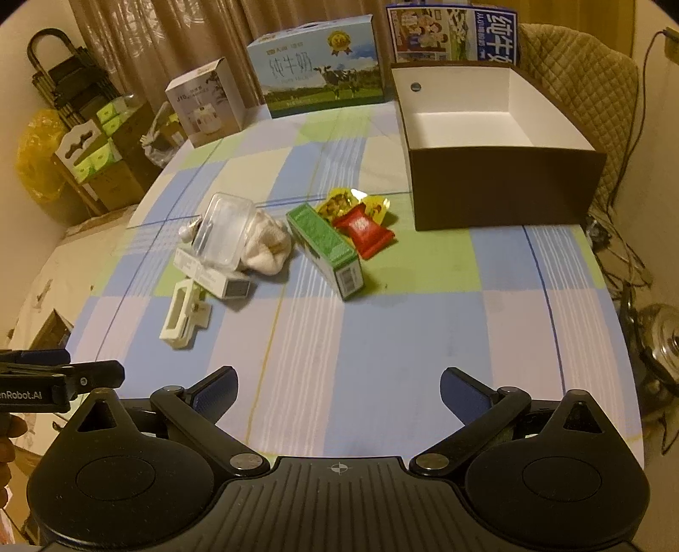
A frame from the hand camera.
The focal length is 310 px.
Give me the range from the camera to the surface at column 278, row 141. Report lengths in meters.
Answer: It's about 0.595 m away.
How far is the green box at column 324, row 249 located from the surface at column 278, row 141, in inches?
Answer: Roughly 15.9 in in a straight line.
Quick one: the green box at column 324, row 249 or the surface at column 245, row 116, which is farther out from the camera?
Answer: Farther: the surface at column 245, row 116
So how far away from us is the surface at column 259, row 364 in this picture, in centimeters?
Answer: Its depth is about 31.8 cm.
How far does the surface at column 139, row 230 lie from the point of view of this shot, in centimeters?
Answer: It's 53.4 cm away.
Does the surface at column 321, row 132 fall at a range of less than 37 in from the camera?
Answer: Yes.
